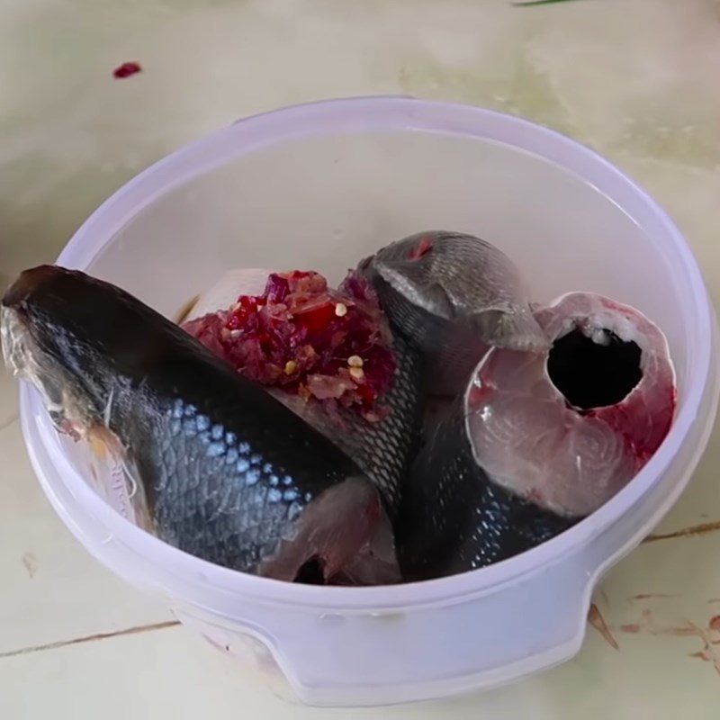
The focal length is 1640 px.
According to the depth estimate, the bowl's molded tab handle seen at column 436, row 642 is 18.3 inches from the camera.
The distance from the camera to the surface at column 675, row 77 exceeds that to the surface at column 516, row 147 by 4.1 inches.
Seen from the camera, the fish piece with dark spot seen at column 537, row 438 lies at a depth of 19.3 inches.
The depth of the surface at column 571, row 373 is 19.8 inches.
